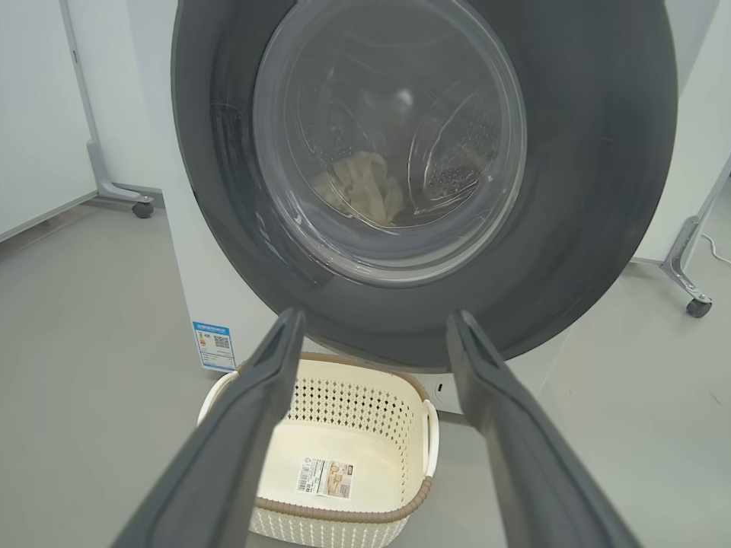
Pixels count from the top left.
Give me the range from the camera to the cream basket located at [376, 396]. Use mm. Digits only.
585
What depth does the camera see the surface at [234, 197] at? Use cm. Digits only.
45.0
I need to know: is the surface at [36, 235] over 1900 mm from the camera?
no
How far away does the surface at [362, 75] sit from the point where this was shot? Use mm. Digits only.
402
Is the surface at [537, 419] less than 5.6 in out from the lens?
yes
